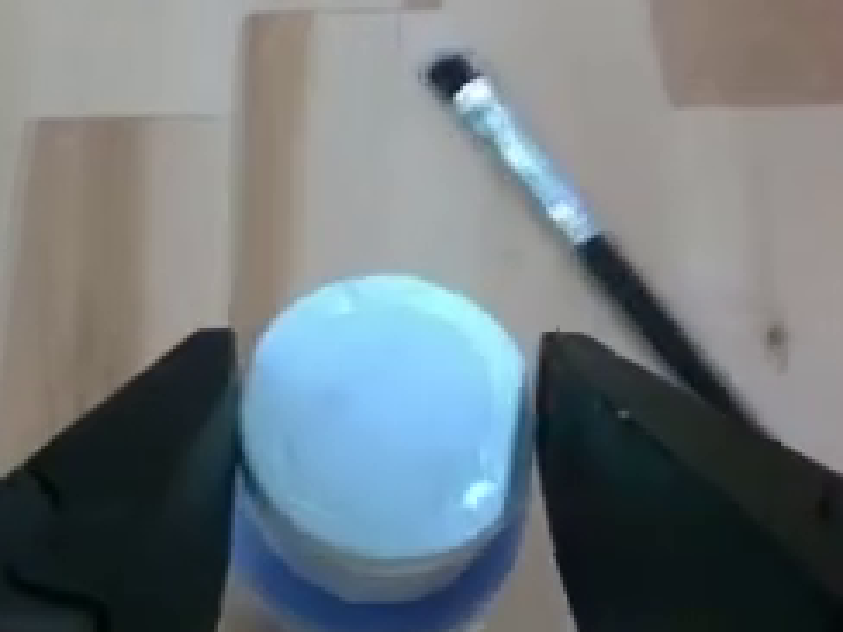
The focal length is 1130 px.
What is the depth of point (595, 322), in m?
0.21
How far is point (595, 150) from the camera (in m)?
0.22
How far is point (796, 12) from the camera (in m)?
0.23
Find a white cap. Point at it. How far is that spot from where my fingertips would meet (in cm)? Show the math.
Where the fingertips would meet: at (393, 378), depth: about 10.9 cm
White cap: at (388, 398), depth: about 10.8 cm
Ahead = object depth - fingertip depth = 10.8 - 10.9 = -0.1 cm
Right of the fingertips: about -0.1 cm
Down from the fingertips: about 0.2 cm
Total distance = sqrt(ahead^2 + right^2 + down^2) = sqrt((-0.1)^2 + (-0.1)^2 + 0.2^2) = 0.2 cm
